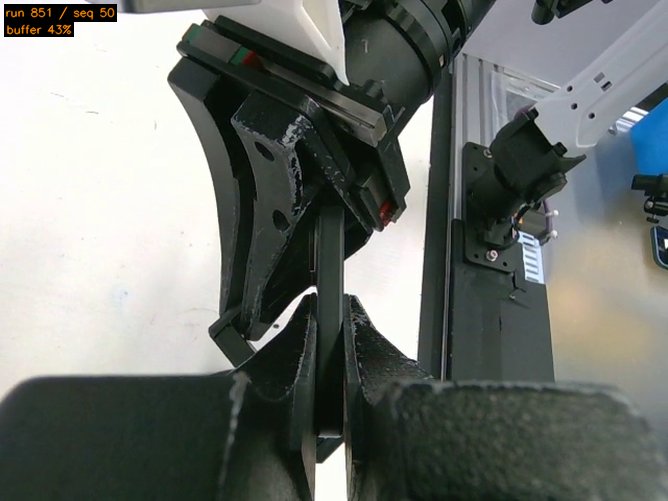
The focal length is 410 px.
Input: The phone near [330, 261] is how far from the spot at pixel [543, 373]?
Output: 0.427 m
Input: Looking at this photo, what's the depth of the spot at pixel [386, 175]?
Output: 0.158 m
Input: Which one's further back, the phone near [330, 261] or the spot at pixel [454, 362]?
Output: The spot at pixel [454, 362]
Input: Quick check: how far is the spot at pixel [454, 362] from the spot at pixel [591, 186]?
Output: 0.401 m
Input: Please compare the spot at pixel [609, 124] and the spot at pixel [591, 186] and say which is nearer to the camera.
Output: The spot at pixel [609, 124]
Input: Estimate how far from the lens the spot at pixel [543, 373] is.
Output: 0.464 m
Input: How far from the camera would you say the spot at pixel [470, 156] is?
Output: 0.580 m
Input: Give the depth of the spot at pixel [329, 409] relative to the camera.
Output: 0.111 m
